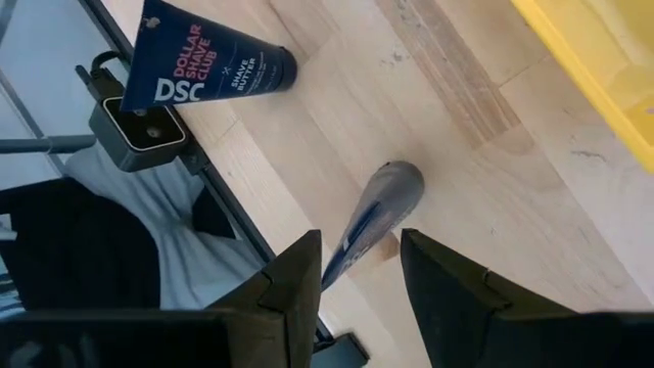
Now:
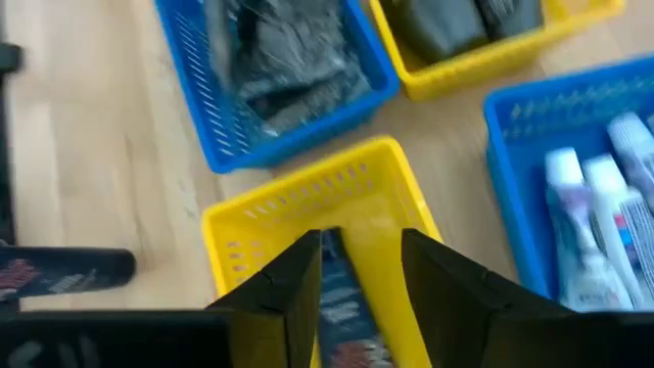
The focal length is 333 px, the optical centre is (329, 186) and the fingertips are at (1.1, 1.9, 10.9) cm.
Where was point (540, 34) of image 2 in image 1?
out of view
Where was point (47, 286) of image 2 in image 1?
[229, 80]
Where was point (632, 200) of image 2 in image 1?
out of view
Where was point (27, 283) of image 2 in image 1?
[208, 74]
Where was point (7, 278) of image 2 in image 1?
[191, 65]
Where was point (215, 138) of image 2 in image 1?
out of view
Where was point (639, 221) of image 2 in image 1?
out of view
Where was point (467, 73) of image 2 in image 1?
out of view
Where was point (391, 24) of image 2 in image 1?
out of view
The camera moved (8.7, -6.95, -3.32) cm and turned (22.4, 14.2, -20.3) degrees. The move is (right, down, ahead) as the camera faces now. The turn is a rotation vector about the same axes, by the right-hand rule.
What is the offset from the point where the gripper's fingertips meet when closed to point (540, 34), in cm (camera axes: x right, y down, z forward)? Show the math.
Match in image 1: out of view, so can't triangulate
Estimated depth: about 16.4 cm
Right of the camera: about 10.5 cm
Down from the camera: about -7.6 cm
Offset = (right, down, depth) - fingertips = (10.5, -7.6, 16.4) - (1.1, 1.9, 10.9) = (9.4, -9.5, 5.5) cm
If I closed now, would that point be between the fingertips? no
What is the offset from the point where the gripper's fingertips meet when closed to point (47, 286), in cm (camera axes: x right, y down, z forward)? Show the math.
Match in image 1: (229, 80)
Lens distortion: small
Without the rotation = (229, 80) rotated by (-22.4, -14.2, 20.3) degrees = (164, 164)
Disparity in y = 164 - 286 = -122 px
Pixels from centre = 164 - 186 = -22 px
Depth = (focal length * move down - pixels from centre * move ahead) / disparity = (333 * (-6.95) - (-22) * (-3.32)) / (-122) = (-2314.35 - 73.04) / (-122) = -2387.39 / (-122) = 19.6 cm
Right of the camera: about -16.9 cm
Down from the camera: about 5.9 cm
Offset = (right, down, depth) - fingertips = (-16.9, 5.9, 19.6) - (1.1, 1.9, 10.9) = (-18.0, 4.0, 8.7) cm
If I closed now, would that point be between the fingertips? no
